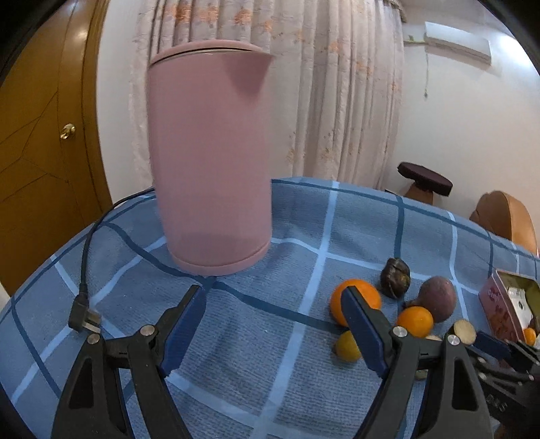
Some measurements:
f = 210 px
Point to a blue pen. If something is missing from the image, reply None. None
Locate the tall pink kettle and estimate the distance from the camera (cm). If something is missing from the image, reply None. <209, 162>, 15.7 cm
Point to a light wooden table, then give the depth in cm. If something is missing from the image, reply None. None
